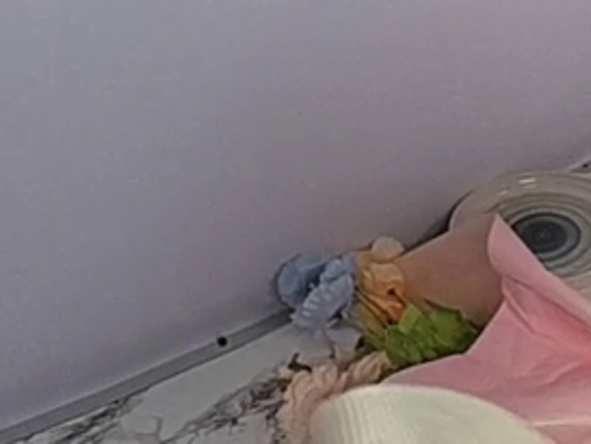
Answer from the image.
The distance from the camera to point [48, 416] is 66.2cm.
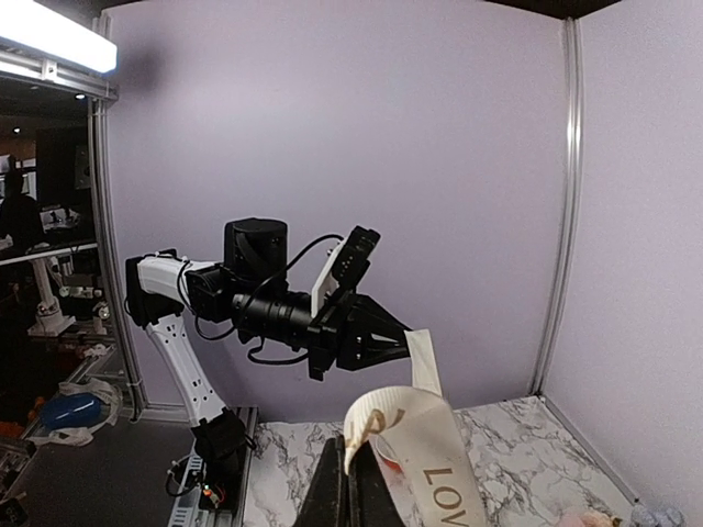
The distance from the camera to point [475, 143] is 73.7cm.
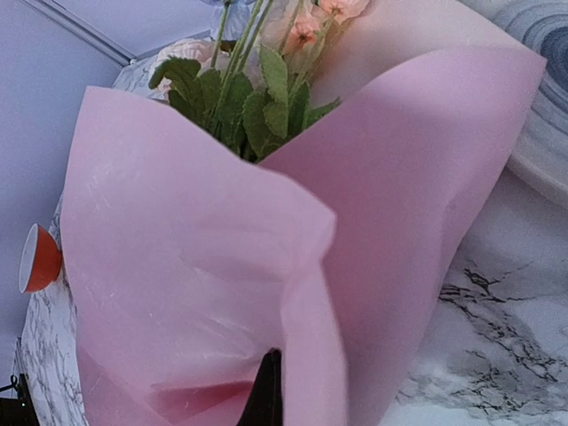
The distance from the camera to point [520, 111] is 10.9cm.
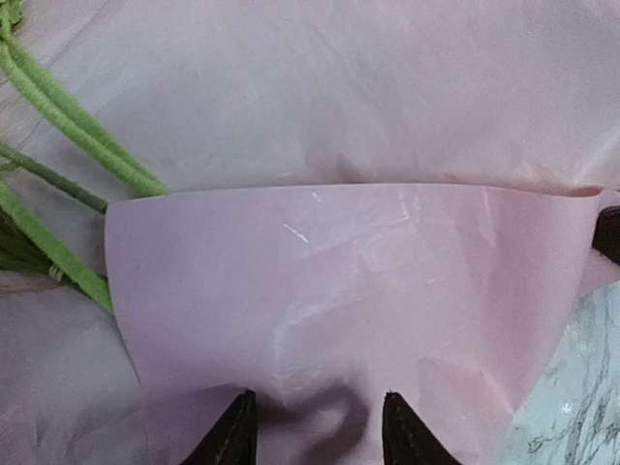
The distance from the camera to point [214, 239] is 10.2cm.
